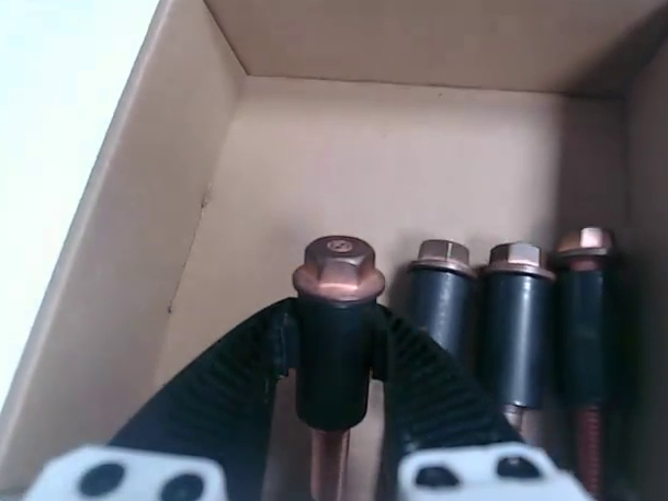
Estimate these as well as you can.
Need depth of the cardboard box at <123, 257> from the camera.
A: 0.07 m
B: 0.21 m
C: 0.10 m
D: 0.15 m
D
What's the depth to the point at <234, 479>?
A: 0.14 m
B: 0.08 m
B
Please tell me the depth of the point at <27, 403> as seen from the camera.
A: 0.27 m
B: 0.41 m
C: 0.18 m
D: 0.12 m
D
Between the point at <329, 104> and the point at <32, 377>, what's closest to the camera?
A: the point at <32, 377>
B: the point at <329, 104>
A
Is the point at <476, 91> at a shallower depth than the point at <644, 226>?
A: Yes
B: No
B
What distance is the point at <82, 159> from the camera at?
A: 0.40 m
B: 0.20 m
B
